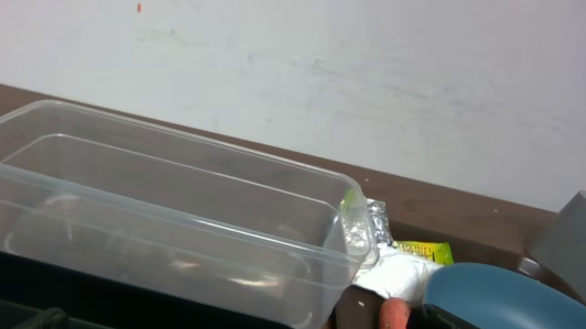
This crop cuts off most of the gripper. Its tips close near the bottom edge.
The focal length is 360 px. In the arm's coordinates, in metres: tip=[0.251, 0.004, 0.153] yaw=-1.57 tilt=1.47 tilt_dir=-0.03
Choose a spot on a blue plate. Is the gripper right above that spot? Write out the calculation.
Blue plate: at (519, 309)
Spot straight below the gripper: below the image
Error right in the image ≈ 0.311 m
Error up in the image ≈ 0.173 m
Image right, in the arm's axes = (cos(yaw), sin(yaw)) = (cos(-1.57), sin(-1.57)) = (0.001, -1.000)
Image up, in the arm's axes = (-sin(yaw), cos(yaw)) = (1.000, 0.001)
Move = error right × image right + error up × image up = 0.311 × (0.001, -1.000) + 0.173 × (1.000, 0.001) = (0.173, -0.311) m
New position = tip + move = (0.251, 0.004) + (0.173, -0.311) = (0.424, -0.307) m
Length of the move = √(0.173² + (-0.311)²) = 0.356 m
Lined up (within 0.02 m)? 0.356 ≥ 0.02, so no
